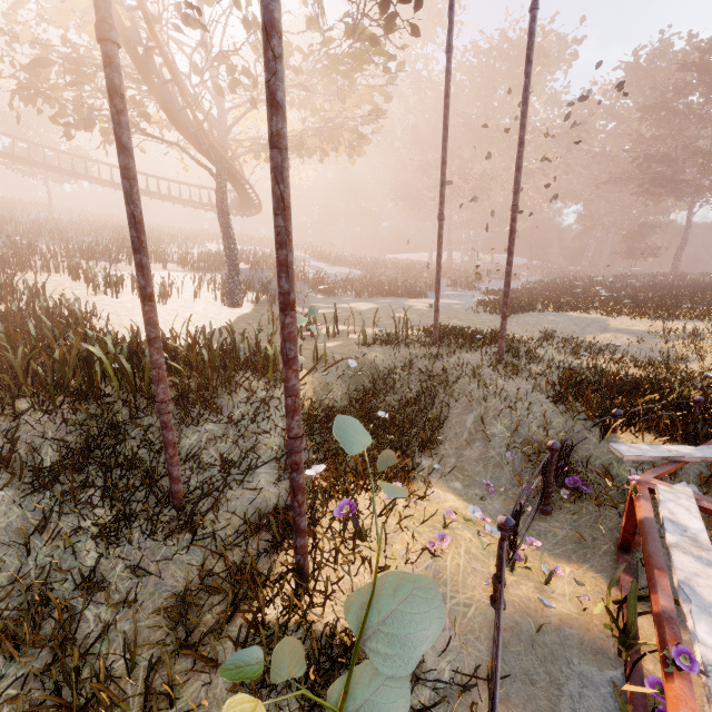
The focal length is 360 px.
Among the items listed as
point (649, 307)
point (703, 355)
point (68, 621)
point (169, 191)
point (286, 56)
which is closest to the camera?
point (68, 621)

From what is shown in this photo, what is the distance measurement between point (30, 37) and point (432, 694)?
17.8 metres

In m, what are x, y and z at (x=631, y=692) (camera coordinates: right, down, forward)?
(2.30, 2.81, 2.97)

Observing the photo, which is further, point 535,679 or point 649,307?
point 649,307

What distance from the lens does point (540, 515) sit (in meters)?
5.49

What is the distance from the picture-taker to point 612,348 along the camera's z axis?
12.9m

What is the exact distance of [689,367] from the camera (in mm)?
10391

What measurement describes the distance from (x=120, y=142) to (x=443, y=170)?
818 cm

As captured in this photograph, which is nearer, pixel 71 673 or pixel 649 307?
pixel 71 673

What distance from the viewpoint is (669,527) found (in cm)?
340

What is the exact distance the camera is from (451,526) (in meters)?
4.80

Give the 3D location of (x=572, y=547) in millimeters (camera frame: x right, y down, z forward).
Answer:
(2954, 2620, 4859)

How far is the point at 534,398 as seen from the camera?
7352 mm

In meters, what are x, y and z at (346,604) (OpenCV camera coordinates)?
(-0.04, 1.13, 1.62)

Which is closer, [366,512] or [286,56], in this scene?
[366,512]

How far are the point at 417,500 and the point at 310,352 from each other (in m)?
6.01

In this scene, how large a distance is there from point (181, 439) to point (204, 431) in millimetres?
387

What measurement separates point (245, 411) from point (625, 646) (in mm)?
5646

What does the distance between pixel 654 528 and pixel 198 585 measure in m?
4.68

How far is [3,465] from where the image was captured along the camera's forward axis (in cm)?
458

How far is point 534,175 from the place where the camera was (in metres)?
54.3

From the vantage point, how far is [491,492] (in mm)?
5609

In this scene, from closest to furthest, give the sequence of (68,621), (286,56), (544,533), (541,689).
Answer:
1. (541,689)
2. (68,621)
3. (544,533)
4. (286,56)
